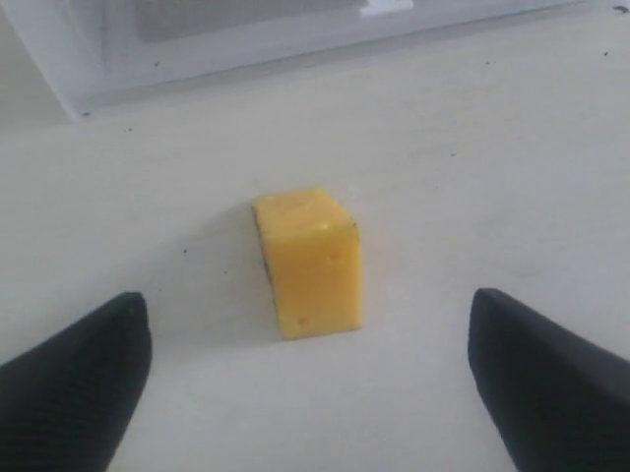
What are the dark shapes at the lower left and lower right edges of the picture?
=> The gripper's fingers
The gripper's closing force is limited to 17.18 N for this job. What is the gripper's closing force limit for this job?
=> The closing force limit is 17.18 N.
does the camera sit more than 0.2 meters from the spot at pixel <189, 111>
Yes or no?
=> yes
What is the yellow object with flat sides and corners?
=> It is a yellow block that looks like a piece of sponge or foam.
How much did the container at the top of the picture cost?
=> Can't tell from the photo
how far the spot at pixel <73, 254> from the yellow sponge at pixel <307, 260>
(Unit: metres)
=> 0.119 meters
Looking at this photo, what's the depth of the yellow sponge at pixel <307, 260> (metres)?
=> 0.158 meters
